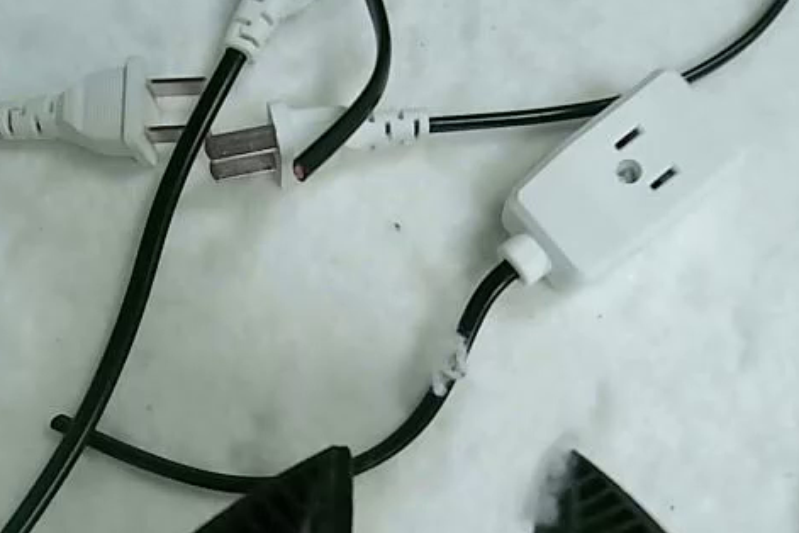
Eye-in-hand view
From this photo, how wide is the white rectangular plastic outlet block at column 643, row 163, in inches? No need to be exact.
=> Probably around 1 in.
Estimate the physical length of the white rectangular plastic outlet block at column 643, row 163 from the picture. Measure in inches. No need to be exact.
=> I'd say 2 in.
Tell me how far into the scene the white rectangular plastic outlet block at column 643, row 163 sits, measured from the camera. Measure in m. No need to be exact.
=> The depth is 0.17 m.
